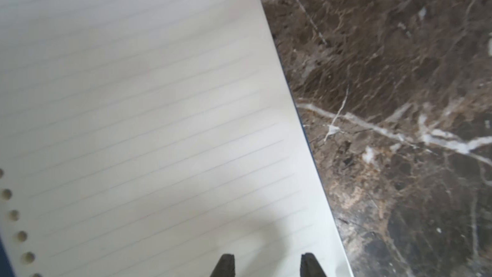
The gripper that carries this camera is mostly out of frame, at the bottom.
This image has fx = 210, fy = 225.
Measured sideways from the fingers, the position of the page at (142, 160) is 64mm left.
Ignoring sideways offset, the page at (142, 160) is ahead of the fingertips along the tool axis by 32mm.
